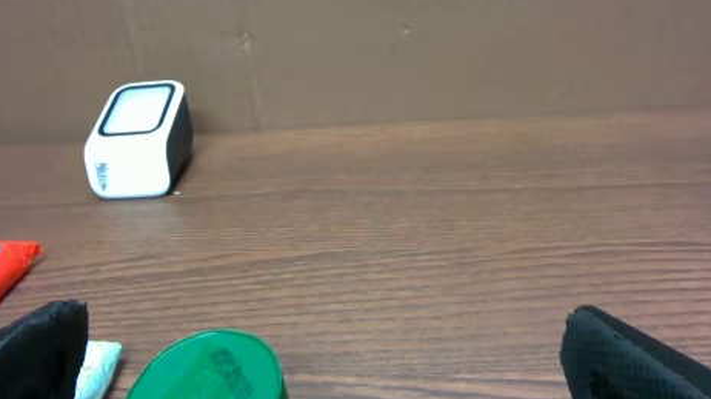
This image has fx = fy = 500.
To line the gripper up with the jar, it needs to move 5.0 cm to the left.
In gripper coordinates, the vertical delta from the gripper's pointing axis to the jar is 10.5 cm down.
